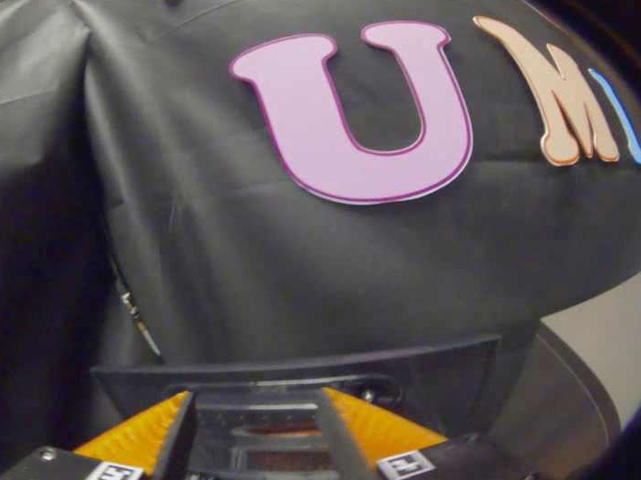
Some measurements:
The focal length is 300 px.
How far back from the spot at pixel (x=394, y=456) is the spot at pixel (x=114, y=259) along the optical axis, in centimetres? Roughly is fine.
30cm.
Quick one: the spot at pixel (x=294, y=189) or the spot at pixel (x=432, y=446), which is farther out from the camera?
The spot at pixel (x=294, y=189).
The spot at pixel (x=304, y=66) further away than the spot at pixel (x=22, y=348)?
Yes.
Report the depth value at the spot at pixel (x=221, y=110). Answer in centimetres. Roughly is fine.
36cm.
